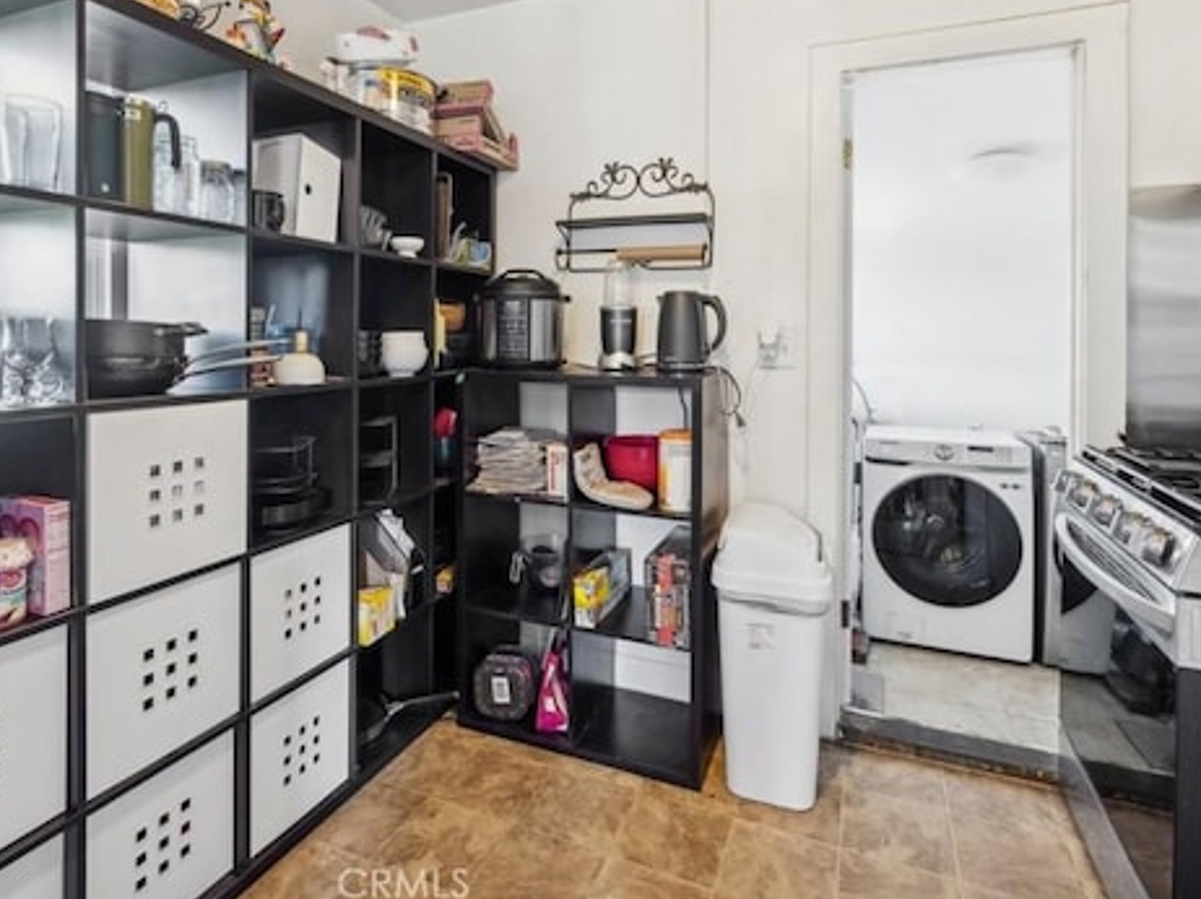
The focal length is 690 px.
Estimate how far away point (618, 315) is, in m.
2.252
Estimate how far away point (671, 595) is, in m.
2.080
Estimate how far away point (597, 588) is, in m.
2.198
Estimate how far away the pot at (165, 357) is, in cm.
136.6
